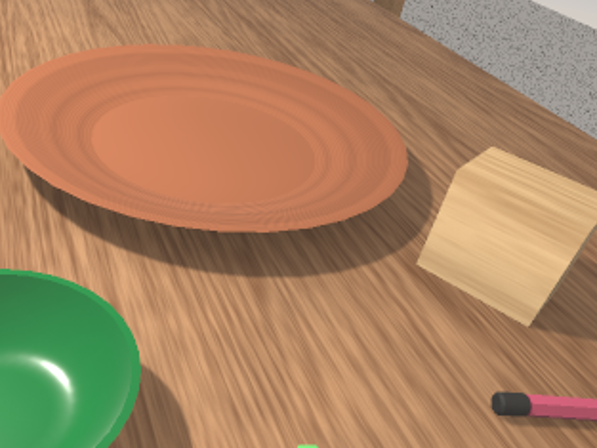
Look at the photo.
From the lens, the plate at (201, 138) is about 37.8 centimetres away.
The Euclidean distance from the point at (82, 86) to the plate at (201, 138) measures 9.1 centimetres.
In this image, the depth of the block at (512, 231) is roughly 28.0 centimetres.
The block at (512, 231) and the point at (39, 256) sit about 21.8 centimetres from each other.
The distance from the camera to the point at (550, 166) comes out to 45.4 centimetres.
